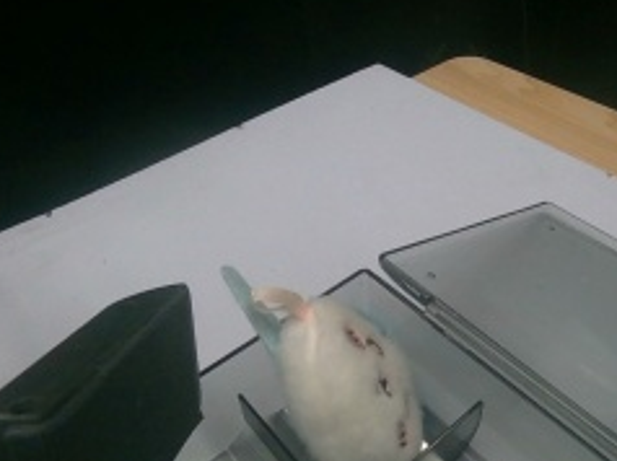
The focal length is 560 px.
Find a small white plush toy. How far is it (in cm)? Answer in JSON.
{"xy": [353, 410], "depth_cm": 16.4}
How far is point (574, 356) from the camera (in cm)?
20.0
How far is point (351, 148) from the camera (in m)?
0.36
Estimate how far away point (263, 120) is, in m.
0.39
